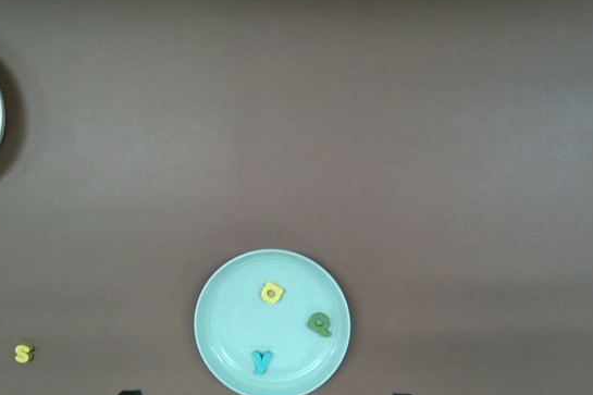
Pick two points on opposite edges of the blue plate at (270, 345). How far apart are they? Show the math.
True size ≈ 19.7 cm
Edge pixels: (195, 325), (349, 325)
Size in the image = 349 - 195 = 154 px
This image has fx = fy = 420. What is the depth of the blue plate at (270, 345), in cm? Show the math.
Depth = focal length * true size / size in the image = 420 * 19.7 / 154 = 53.7 cm
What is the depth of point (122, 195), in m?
0.55
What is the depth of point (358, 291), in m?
0.55
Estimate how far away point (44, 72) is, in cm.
53.1
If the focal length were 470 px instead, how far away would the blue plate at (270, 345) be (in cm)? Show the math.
Depth = focal length * true size / size in the image = 470 * 19.7 / 154 = 60.1 cm
